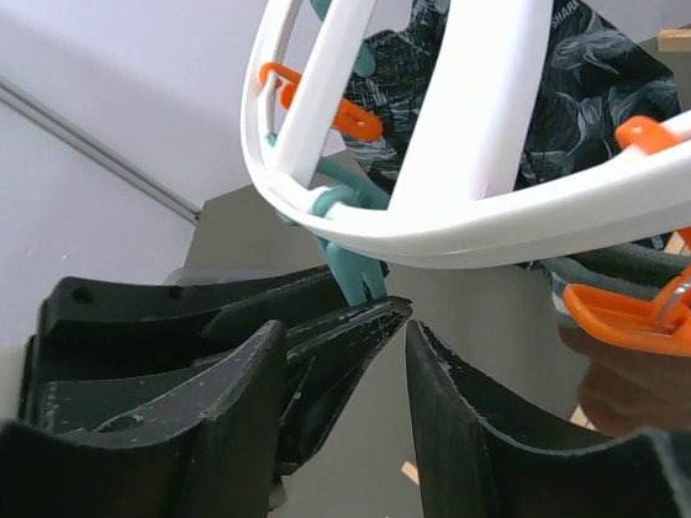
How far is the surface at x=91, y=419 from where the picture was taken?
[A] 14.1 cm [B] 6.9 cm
A
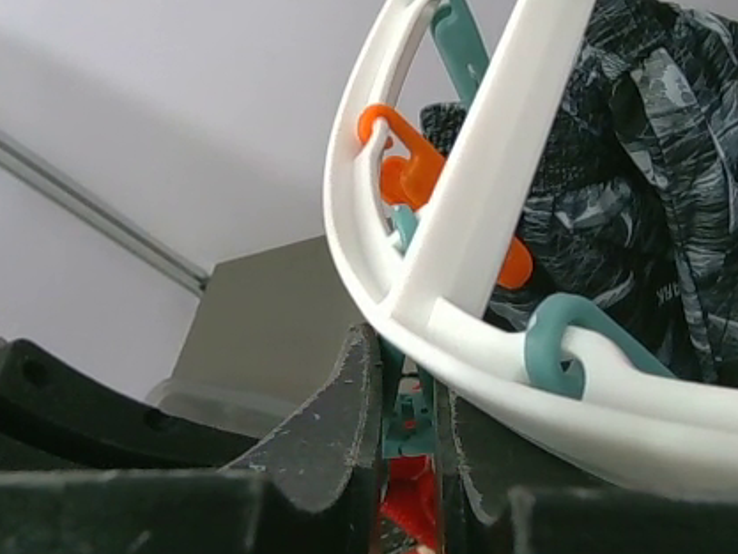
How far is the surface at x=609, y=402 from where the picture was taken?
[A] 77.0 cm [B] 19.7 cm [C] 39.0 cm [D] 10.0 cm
D
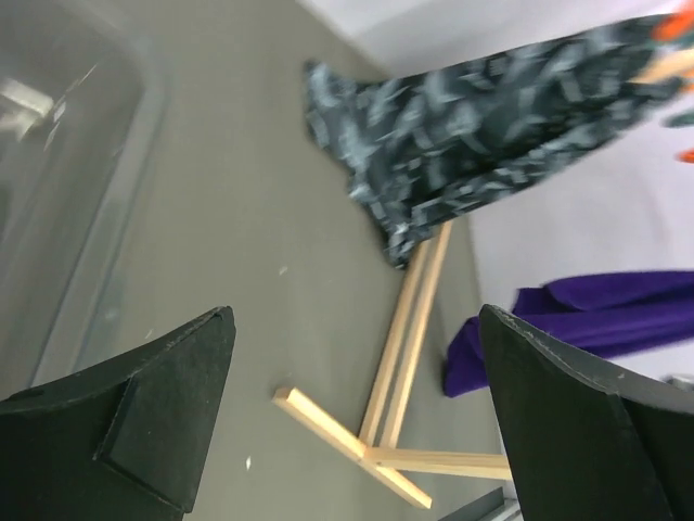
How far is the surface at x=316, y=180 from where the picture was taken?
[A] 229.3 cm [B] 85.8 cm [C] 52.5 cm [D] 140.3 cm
C
